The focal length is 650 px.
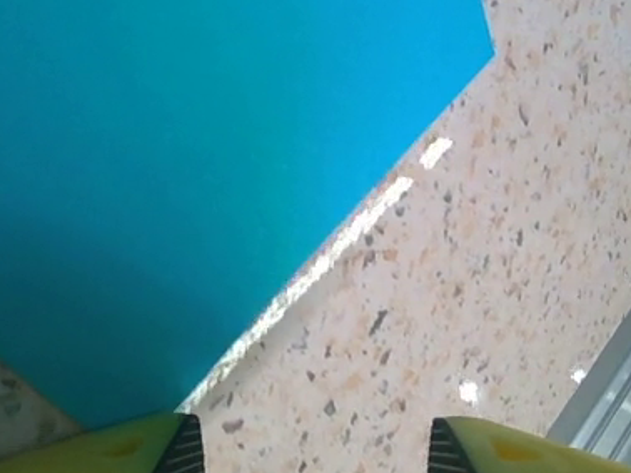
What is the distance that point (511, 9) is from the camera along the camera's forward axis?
0.404 ft

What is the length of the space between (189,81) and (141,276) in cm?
2.6

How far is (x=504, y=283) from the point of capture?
0.15 meters

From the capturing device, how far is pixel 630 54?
0.541 ft

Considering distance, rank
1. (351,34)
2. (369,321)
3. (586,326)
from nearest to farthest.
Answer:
(351,34), (369,321), (586,326)

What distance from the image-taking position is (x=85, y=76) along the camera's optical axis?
71 mm

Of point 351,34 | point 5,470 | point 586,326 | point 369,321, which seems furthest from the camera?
point 586,326

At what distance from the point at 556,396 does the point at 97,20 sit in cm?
17.7

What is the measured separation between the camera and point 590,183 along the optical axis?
0.17m

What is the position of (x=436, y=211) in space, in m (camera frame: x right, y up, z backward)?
(0.023, 0.005, -0.126)

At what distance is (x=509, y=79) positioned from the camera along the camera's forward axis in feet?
0.43

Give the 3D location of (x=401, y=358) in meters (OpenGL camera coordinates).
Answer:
(0.017, -0.024, -0.132)

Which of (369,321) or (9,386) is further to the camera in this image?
(369,321)

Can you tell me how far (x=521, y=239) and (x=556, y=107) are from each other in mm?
31

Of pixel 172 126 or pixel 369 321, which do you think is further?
pixel 369 321

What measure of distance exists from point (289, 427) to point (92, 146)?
6.3cm

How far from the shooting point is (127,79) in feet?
0.24

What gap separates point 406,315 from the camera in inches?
5.09

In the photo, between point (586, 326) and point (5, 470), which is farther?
point (586, 326)

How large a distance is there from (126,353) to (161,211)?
20 mm

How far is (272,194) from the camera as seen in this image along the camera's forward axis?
0.313 feet

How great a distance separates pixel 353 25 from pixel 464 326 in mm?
77

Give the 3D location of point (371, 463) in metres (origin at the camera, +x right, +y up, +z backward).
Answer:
(0.012, -0.047, -0.137)
